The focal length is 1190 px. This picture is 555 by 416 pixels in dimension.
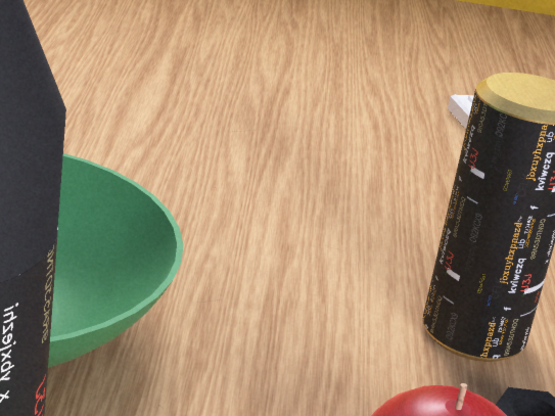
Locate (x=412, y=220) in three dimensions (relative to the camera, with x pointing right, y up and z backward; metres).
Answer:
(0.080, -0.007, -0.709)

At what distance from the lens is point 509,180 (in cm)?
53.6

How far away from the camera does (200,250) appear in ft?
2.102

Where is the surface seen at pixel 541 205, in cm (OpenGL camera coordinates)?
(12.0, 0.1, -54.2)

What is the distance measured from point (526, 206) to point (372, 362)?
0.343ft

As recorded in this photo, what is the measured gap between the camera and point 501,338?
0.574m

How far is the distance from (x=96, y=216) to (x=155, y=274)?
2.66 inches

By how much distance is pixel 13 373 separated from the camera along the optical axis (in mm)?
327

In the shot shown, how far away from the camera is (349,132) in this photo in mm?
814

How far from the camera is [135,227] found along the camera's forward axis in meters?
0.589

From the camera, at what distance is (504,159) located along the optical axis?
1.750ft

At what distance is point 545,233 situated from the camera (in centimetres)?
55.2

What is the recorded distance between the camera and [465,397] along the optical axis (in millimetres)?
447

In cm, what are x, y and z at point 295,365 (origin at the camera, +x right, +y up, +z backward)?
(0.9, -7.3, -55.8)

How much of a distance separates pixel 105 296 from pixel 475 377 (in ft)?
0.592
